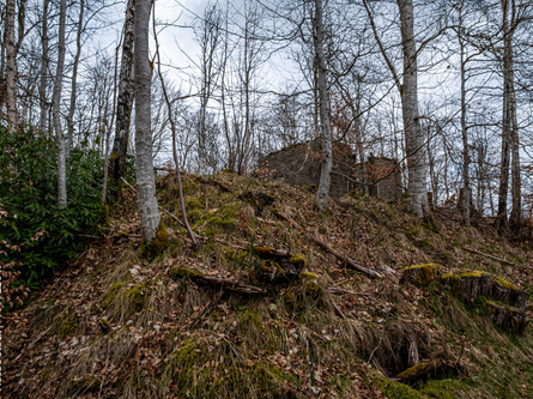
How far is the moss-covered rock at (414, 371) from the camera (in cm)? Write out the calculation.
Edge pixels: (395, 377), (433, 368)
Real span ≈ 41.5 cm
Span in pixels = √((433 − 395)² + (377 − 368)²) = 39 px
Focal length ≈ 250 px
Distance from the camera = focal length × real span ÷ span in pixels = 250 × 41.5 ÷ 39 = 266.0 cm
